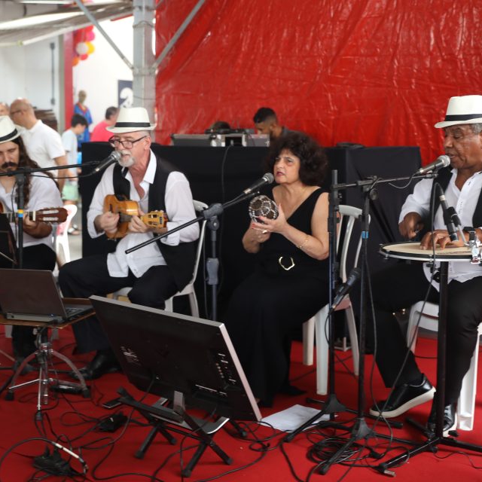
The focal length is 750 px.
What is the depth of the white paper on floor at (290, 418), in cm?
350.6
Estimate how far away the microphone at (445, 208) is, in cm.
272.5
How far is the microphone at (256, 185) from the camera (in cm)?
324.8
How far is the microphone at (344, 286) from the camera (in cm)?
295.6
